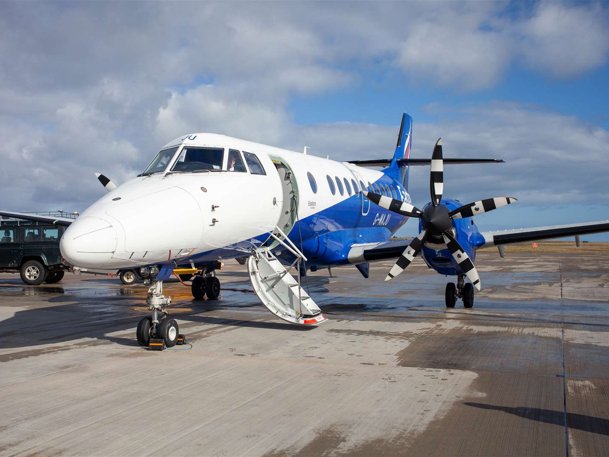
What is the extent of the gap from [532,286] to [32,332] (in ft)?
54.0

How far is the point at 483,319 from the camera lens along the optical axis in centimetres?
1143

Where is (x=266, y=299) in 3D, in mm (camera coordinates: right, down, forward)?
(-699, 1306, 9706)

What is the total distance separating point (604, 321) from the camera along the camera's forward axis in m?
11.1

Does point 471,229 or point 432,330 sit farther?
point 471,229

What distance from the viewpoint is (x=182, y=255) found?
322 inches

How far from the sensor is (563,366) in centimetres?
716

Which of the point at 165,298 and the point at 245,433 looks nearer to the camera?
the point at 245,433

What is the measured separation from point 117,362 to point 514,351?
19.3ft

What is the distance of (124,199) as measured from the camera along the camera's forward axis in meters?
7.44

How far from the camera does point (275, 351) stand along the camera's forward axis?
26.6ft

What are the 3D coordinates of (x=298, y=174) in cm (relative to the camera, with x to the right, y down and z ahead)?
(-13, -118, 1155)

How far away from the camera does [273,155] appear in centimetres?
1107

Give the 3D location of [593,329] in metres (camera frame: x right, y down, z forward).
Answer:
(5.48, 1.92, 10.11)

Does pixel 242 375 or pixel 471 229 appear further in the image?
pixel 471 229

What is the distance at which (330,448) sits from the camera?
4.31 metres

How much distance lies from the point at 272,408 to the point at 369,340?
386 cm

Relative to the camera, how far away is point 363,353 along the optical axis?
792 centimetres

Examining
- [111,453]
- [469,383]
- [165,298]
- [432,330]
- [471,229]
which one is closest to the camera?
[111,453]

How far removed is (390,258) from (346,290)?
230 inches

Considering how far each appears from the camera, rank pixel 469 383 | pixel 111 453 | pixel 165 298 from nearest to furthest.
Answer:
pixel 111 453, pixel 469 383, pixel 165 298

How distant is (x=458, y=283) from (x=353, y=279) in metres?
10.7

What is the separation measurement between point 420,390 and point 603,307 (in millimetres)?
9813
